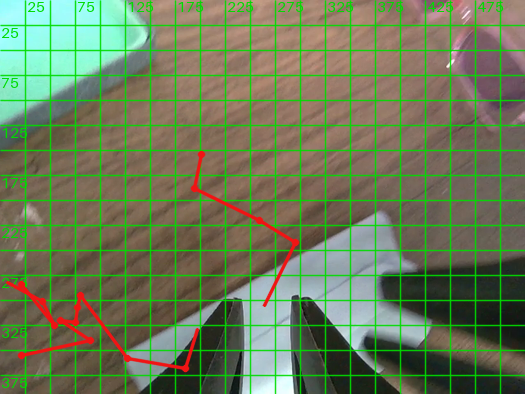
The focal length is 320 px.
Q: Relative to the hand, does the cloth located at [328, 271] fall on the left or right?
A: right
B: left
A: A
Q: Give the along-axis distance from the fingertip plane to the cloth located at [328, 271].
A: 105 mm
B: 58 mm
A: B
